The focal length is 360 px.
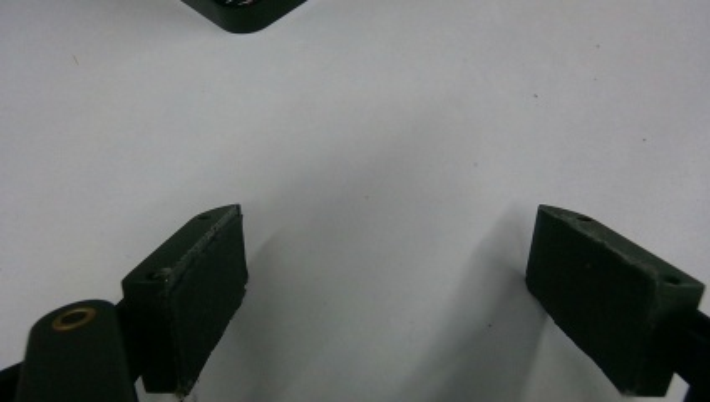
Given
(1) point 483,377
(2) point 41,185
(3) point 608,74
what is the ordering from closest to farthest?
(1) point 483,377, (2) point 41,185, (3) point 608,74

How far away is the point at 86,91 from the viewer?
14.2 cm

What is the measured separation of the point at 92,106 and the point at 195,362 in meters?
0.12

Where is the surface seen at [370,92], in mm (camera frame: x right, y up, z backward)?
(6, 42, -140)

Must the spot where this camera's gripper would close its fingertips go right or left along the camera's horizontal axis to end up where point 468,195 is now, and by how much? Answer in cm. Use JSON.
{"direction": "right", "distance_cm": 2.8}

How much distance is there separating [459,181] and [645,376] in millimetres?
72

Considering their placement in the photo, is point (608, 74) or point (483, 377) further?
point (608, 74)

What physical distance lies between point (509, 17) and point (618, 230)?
0.340ft

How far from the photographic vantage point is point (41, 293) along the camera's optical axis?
10.6 centimetres

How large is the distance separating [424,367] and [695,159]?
0.12m

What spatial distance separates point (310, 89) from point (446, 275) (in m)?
0.09

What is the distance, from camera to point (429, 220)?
11.6cm

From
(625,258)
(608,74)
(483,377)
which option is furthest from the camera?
(608,74)

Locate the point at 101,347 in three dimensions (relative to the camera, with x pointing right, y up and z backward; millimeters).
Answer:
(-35, -20, -50)

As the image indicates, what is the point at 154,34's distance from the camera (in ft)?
0.51

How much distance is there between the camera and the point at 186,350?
6.4cm

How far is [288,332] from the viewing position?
0.10 metres

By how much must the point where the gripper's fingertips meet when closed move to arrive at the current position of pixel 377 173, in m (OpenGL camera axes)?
(-0.002, 0.017, -0.010)

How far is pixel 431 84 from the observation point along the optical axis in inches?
5.58

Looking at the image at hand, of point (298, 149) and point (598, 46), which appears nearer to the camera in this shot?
point (298, 149)

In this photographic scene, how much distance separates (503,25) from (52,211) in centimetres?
18.6

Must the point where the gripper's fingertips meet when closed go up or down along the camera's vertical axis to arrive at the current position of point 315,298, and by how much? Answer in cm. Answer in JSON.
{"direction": "down", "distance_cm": 2.1}

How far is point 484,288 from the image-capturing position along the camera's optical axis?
4.17 inches

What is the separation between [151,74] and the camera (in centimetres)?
14.5

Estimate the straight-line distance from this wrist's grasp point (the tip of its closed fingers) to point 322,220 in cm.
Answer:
2.0

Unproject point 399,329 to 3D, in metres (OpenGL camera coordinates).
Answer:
(0.012, -0.036, -0.101)

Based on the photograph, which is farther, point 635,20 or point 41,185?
point 635,20
